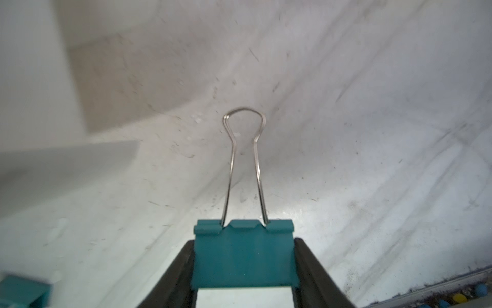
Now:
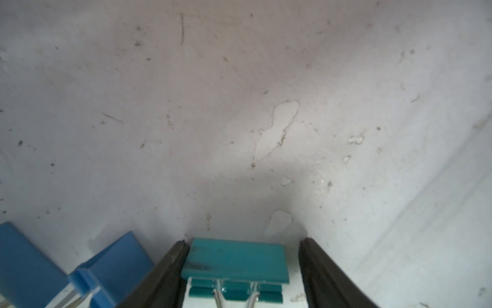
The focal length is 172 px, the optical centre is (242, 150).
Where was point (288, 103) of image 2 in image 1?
[63, 218]
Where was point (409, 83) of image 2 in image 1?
[116, 221]
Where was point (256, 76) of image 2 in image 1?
[50, 203]
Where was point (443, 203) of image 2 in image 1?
[133, 284]
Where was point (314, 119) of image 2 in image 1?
[74, 228]
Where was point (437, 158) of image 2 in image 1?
[129, 260]
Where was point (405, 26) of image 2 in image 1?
[114, 196]
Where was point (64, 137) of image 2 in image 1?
out of view
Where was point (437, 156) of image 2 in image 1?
[129, 259]
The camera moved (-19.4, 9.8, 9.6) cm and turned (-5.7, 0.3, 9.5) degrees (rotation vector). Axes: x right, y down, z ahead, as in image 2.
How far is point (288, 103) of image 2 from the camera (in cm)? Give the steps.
Match in image 1: (63, 218)
Lens distortion: small
Corrected for the turn = (63, 218) rotated by (5.7, -0.3, -9.5) degrees = (80, 226)
Disparity in x = 80 − 288 = -208 px
Pixels from centre = 80 − 242 = -162 px
Depth = (focal length × move right − pixels from centre × move ahead) / disparity = (172 × (-19.4) − (-162) × 9.6) / (-208) = (-3336.8 − (-1555.2)) / (-208) = -1781.6 / (-208) = 8.6 cm
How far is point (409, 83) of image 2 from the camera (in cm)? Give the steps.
Match in image 1: (116, 221)
Lens distortion: small
Corrected for the turn = (116, 221) rotated by (5.7, -0.3, -9.5) degrees = (131, 221)
Disparity in x = 131 − 409 = -278 px
Pixels from centre = 131 − 242 = -111 px
Depth = (focal length × move right − pixels from centre × move ahead) / disparity = (172 × (-19.4) − (-111) × 9.6) / (-278) = (-3336.8 − (-1065.6)) / (-278) = -2271.2 / (-278) = 8.2 cm
